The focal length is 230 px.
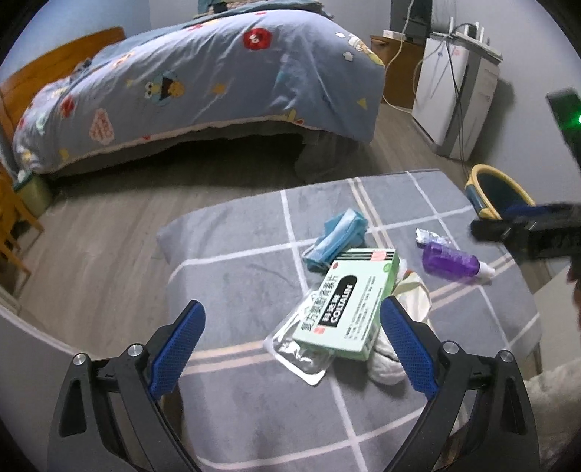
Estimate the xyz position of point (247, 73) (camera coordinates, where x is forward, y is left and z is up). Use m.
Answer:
(0.492, 0.116, 0.436)

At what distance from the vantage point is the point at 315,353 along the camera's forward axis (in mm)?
204

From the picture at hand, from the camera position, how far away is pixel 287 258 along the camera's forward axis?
0.283 metres

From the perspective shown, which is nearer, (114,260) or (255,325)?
(255,325)

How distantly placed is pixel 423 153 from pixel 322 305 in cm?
99.9

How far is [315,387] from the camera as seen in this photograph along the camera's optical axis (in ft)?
0.617

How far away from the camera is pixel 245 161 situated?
0.805 metres

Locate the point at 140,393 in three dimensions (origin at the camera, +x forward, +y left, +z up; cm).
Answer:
(4.4, 4.4, -4.6)

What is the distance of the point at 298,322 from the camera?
22.7 centimetres

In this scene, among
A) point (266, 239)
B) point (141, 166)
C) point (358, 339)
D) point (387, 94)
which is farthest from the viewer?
point (387, 94)

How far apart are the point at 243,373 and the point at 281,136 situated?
91.8cm

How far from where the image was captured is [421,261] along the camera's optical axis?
27.7 centimetres

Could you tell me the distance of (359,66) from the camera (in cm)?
45.4

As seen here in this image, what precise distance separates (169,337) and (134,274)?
1.937ft

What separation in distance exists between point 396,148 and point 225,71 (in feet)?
2.522

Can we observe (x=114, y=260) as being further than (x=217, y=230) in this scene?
Yes

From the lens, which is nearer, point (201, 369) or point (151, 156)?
point (201, 369)

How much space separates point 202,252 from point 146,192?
636mm

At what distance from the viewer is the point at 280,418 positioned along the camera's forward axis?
0.550ft

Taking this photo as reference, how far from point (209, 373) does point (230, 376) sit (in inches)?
0.90

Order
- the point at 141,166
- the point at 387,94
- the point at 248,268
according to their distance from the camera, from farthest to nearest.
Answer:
the point at 387,94
the point at 141,166
the point at 248,268

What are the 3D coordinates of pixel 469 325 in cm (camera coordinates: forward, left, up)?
(21.1, -23.1, -11.6)

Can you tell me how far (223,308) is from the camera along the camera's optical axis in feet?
0.789
